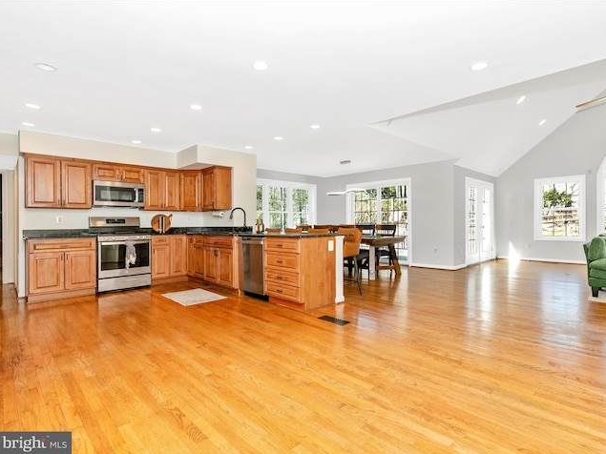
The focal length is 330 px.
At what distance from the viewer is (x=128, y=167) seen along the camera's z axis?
216 inches

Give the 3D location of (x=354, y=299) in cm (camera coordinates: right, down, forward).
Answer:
(70, 99, 441)

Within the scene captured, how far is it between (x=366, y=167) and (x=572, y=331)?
5763 millimetres

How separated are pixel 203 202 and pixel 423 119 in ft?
13.4

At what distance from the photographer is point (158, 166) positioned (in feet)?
19.2

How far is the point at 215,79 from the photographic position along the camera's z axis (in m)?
3.03

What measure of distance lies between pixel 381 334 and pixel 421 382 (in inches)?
36.4

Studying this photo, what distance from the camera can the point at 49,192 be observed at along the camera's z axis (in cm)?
476

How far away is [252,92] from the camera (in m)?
3.33

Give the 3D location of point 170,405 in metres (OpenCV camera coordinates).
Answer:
(-0.76, 1.03, 1.88)

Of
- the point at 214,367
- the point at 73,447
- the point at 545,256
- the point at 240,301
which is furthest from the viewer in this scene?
the point at 545,256

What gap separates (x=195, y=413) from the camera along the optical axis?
1798mm

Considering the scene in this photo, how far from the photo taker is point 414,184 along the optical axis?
25.5ft

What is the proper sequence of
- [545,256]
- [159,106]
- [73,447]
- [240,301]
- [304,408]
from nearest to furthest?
[73,447]
[304,408]
[159,106]
[240,301]
[545,256]

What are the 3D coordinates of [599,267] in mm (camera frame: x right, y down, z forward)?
(3936, 538, 4330)

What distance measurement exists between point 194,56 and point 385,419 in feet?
9.30

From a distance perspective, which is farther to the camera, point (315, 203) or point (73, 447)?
point (315, 203)

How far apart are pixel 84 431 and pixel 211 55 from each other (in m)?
2.58

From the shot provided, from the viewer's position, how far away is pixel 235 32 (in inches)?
88.6

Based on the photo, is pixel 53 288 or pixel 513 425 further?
pixel 53 288

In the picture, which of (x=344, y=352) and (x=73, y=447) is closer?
(x=73, y=447)

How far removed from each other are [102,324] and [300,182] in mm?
6700

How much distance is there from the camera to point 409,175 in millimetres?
7859
